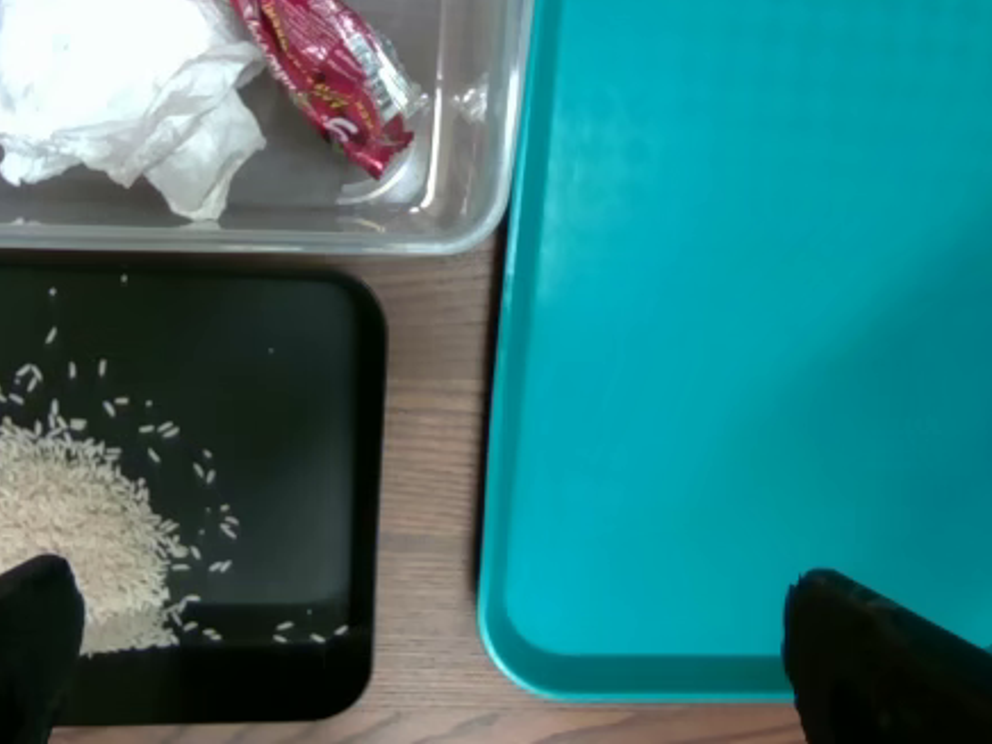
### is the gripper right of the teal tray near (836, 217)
No

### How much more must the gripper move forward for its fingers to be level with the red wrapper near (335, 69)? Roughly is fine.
21 cm

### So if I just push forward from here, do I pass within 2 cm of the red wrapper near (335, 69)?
No

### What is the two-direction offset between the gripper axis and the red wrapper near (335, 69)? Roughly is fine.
4 cm to the left, 4 cm up

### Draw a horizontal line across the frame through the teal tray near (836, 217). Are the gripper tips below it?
Yes

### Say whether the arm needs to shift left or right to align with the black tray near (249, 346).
Left

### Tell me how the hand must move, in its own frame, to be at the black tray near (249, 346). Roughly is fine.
8 cm to the left, 7 cm down, 21 cm forward

